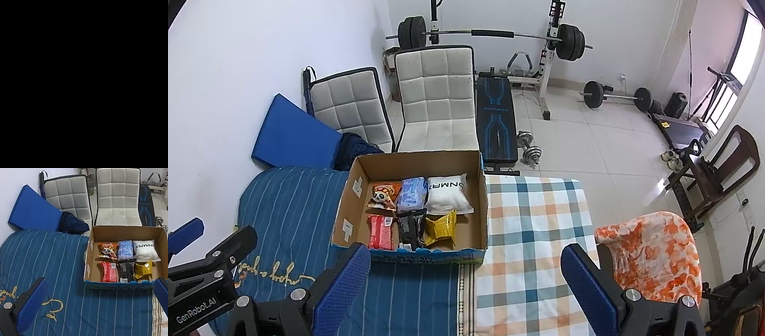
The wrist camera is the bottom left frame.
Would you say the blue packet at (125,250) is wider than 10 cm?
Nope
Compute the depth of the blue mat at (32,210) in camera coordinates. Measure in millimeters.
775 mm
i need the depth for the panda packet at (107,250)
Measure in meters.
0.552 m
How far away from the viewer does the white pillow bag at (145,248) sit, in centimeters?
53.3 cm
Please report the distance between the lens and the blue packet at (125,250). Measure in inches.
21.4 in
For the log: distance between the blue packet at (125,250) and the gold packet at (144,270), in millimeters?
116 mm
